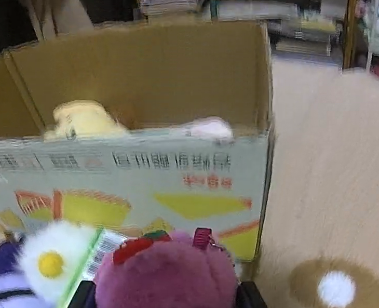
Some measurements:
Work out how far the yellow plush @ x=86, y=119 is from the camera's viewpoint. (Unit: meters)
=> About 0.27 meters.
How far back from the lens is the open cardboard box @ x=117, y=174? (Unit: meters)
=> About 0.16 meters.
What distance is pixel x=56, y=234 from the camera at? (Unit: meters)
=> About 0.18 meters.
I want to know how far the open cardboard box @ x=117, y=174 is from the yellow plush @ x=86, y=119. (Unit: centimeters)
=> About 12 centimeters.
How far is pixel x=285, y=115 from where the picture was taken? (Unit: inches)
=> About 13 inches.
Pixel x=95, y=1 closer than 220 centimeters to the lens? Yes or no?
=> Yes.
